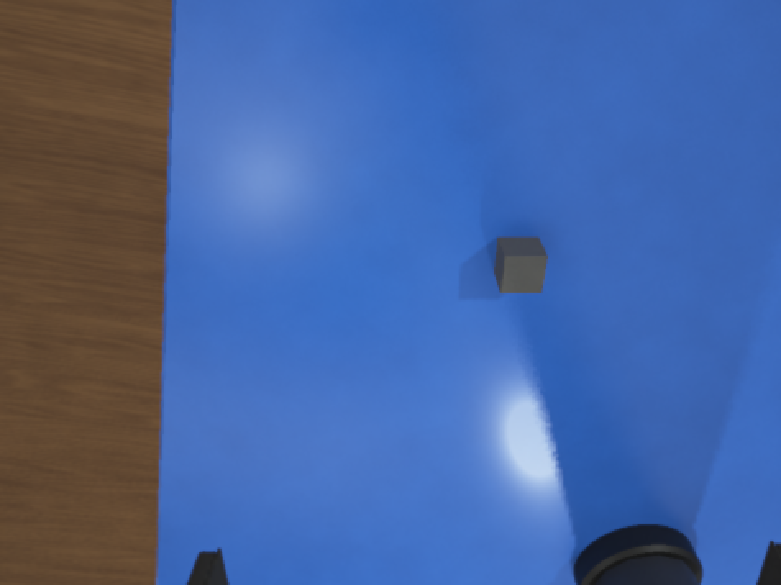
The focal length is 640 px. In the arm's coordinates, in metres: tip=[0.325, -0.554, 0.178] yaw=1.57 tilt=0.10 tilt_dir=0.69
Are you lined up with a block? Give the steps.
Block: at (520, 264)
Where the gripper would land: (416, 148)
Error right in the picture ≈ 0.048 m
Error up in the picture ≈ -0.053 m
Picture right, in the arm's axes = (cos(yaw), sin(yaw)) = (cos(1.57), sin(1.57)) = (0.001, 1.000)
Picture up, in the arm's axes = (-sin(yaw), cos(yaw)) = (-1.000, 0.001)
Move = error right × picture right + error up × picture up = 0.048 × (0.001, 1.000) + (-0.053) × (-1.000, 0.001) = (0.053, 0.048) m
Goal = tip + move = (0.325, -0.554) + (0.053, 0.048) = (0.378, -0.506) m
Distance to move = √(0.053² + 0.048²) = 0.072 m
Lined up (within 0.02 m)? 0.072 ≥ 0.02, so no
